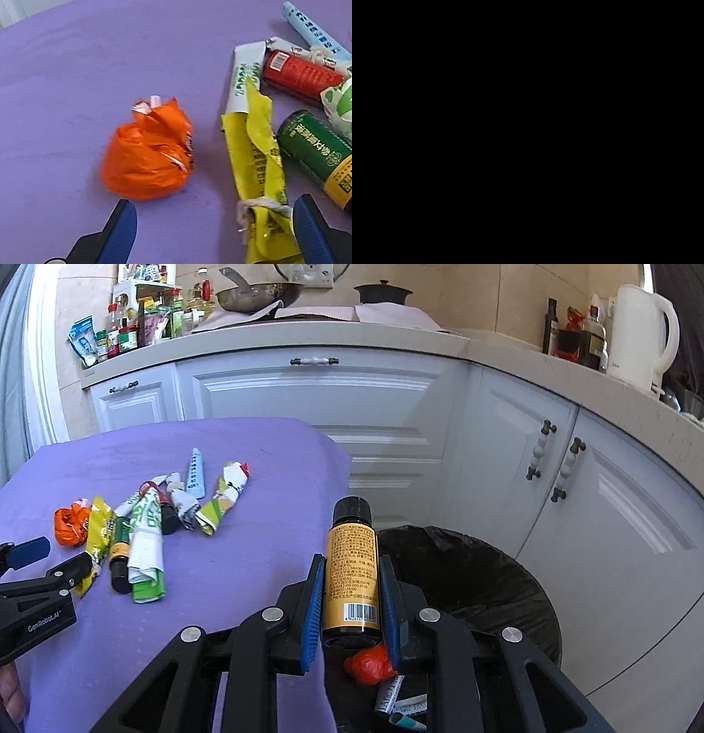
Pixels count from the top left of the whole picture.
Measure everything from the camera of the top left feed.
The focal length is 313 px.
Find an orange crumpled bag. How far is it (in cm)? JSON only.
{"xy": [148, 155], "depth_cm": 13.2}
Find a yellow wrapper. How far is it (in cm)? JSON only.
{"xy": [260, 186], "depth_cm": 13.0}
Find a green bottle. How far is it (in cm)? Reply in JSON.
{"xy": [335, 166], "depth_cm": 12.7}
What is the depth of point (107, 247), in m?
0.09
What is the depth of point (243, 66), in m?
0.21
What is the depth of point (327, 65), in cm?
18.5
